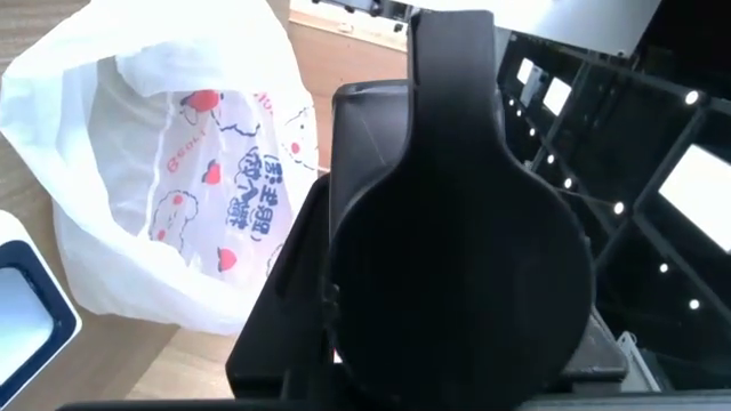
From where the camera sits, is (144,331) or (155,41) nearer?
(155,41)

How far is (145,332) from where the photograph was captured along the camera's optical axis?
496 mm

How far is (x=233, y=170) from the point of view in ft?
1.483

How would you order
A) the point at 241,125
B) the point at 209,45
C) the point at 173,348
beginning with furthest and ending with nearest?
the point at 173,348 → the point at 241,125 → the point at 209,45

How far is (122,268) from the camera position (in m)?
0.301

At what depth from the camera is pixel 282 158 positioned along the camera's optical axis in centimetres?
41.1

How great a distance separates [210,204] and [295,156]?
13.6 cm

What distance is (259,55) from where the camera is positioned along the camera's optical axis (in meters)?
0.349

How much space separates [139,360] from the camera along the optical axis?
0.494 meters

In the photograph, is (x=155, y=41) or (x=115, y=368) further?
(x=115, y=368)

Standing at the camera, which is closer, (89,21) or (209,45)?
(89,21)

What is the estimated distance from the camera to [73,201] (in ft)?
0.828

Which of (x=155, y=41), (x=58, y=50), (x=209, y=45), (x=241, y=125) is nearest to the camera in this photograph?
(x=58, y=50)

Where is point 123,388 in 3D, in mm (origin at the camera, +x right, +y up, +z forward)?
(-309, -239, 480)

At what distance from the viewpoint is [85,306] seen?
0.347m

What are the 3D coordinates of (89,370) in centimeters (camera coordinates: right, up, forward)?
(-29.7, -18.1, 40.3)

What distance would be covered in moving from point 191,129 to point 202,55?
0.384ft

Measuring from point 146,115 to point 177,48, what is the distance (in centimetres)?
7.9

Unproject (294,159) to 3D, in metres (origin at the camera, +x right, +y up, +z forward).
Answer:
(-0.074, 0.048, 0.397)

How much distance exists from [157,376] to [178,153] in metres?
0.313

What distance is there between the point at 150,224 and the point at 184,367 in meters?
0.234

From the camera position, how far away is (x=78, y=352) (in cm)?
37.8

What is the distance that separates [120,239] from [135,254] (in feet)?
0.051
